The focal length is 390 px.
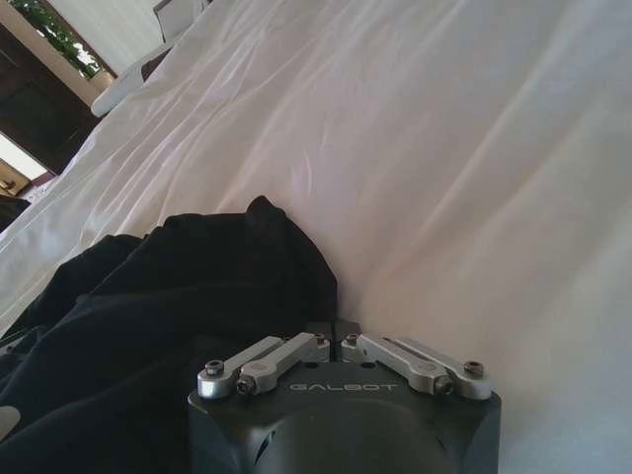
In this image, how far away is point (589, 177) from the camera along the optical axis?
0.572 feet

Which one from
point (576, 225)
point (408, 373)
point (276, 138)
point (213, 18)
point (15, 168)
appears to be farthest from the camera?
point (15, 168)

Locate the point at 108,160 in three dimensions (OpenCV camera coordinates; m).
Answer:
(-0.325, -0.128, 0.616)

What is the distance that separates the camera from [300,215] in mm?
261

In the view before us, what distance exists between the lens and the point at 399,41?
33.6cm

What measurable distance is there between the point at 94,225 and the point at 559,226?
50.4 cm

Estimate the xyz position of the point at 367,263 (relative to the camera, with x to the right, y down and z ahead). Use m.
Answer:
(0.031, 0.013, 0.210)

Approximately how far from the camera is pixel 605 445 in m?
0.113

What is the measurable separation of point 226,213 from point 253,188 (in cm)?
3.3

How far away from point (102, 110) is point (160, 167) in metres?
3.451

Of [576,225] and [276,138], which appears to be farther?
[276,138]

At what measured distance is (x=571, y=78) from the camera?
0.213 metres

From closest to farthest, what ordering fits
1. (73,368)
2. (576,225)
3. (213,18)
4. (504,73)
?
1. (576,225)
2. (73,368)
3. (504,73)
4. (213,18)

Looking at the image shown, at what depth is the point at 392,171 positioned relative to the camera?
0.245 metres

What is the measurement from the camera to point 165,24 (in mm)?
3303

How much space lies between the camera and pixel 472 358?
0.496ft

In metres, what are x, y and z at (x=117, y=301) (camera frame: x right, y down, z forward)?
(-0.116, 0.037, 0.229)

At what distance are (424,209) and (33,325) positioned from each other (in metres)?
0.320

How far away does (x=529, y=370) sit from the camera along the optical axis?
13.7 centimetres

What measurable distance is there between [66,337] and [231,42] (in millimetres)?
610

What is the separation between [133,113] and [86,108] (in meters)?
4.559

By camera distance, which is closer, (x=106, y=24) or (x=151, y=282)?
(x=151, y=282)

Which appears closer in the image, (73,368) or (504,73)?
(73,368)
